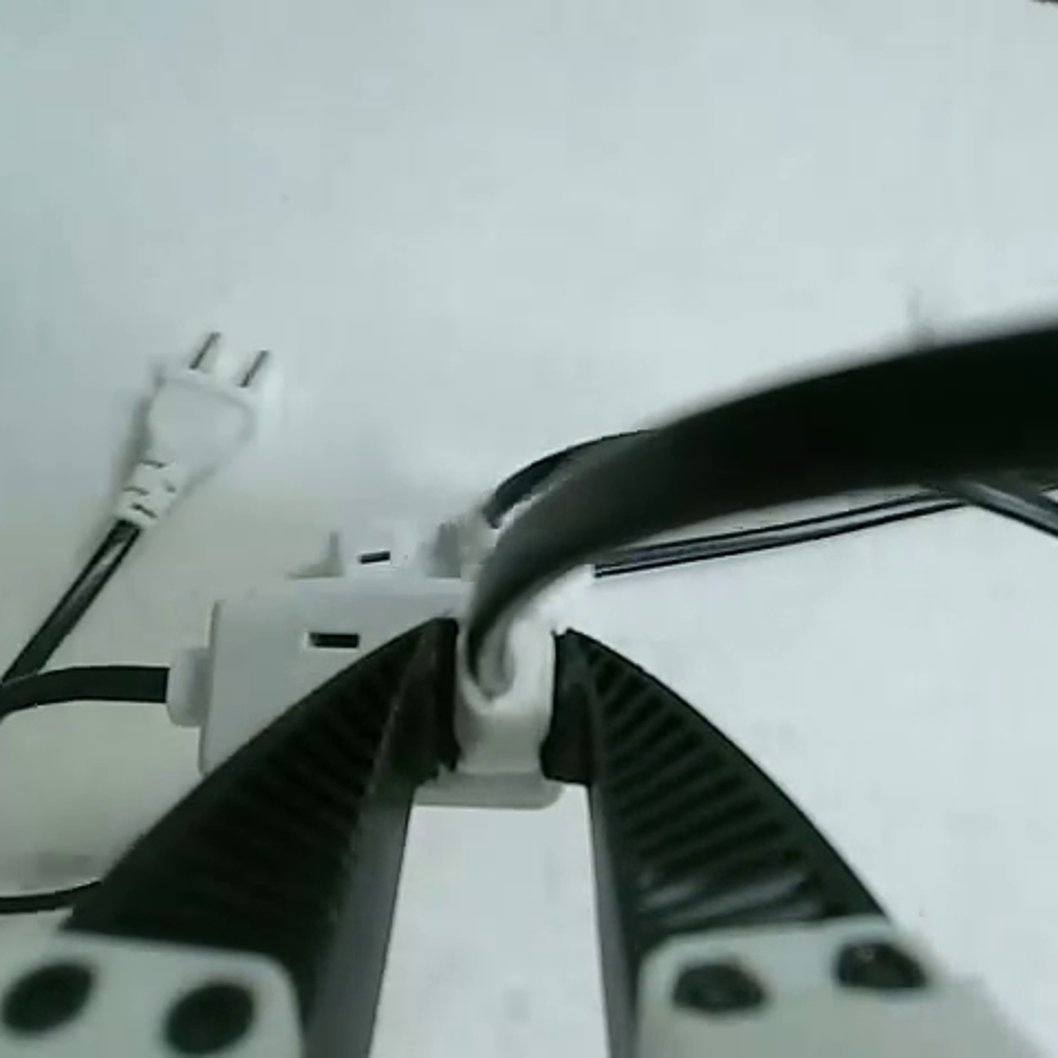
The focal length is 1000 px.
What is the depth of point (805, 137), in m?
0.27
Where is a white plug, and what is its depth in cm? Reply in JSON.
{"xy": [206, 417], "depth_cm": 22.9}
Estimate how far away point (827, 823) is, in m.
0.22
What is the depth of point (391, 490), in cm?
23.4
